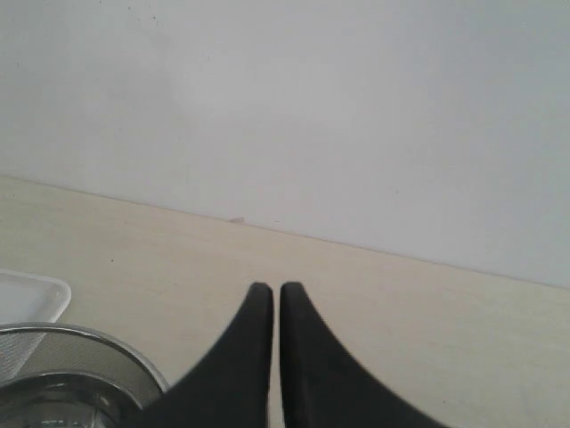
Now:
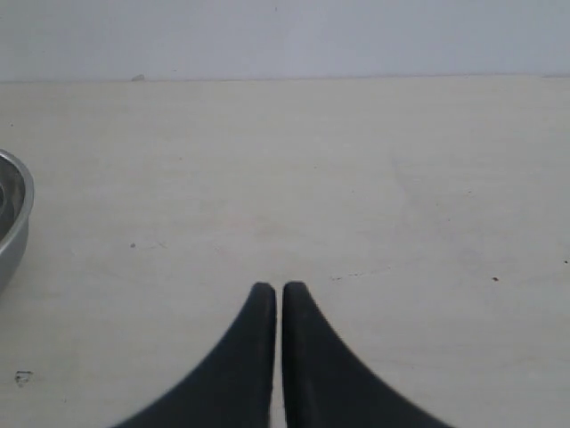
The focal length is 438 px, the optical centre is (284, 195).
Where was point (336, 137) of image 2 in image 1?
[464, 359]
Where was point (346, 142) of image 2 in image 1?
[477, 369]
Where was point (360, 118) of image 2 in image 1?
[484, 333]
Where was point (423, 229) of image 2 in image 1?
out of view
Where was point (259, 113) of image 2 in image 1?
[372, 301]
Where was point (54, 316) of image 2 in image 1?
out of view
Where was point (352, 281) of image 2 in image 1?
out of view
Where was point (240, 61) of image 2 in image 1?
[351, 231]
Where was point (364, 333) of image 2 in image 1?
out of view
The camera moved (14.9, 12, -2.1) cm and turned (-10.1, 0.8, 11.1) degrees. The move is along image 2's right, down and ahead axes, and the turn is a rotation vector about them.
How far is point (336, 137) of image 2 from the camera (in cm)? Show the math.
In image 1: (464, 359)
Lens distortion: small
With the camera's turn undone = (464, 359) rotated by (10.1, -0.8, -11.1) degrees = (469, 241)
Shift in x = 469 - 336 = 133 px
Pixels from centre = 469 - 284 = 185 px
Depth = (focal length × move right - pixels from centre × move ahead) / shift = (438 × 14.9 - 185 × (-2.1)) / 133 = (6526.2 - (-388.5)) / 133 = 6914.7 / 133 = 52.0 cm
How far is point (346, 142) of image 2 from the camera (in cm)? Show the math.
In image 1: (477, 369)
Lens distortion: small
With the camera's turn undone = (477, 369) rotated by (10.1, -0.8, -11.1) degrees = (483, 247)
Shift in x = 483 - 346 = 137 px
Pixels from centre = 483 - 284 = 199 px
Depth = (focal length × move right - pixels from centre × move ahead) / shift = (438 × 14.9 - 199 × (-2.1)) / 137 = (6526.2 - (-417.9)) / 137 = 6944.1 / 137 = 50.7 cm
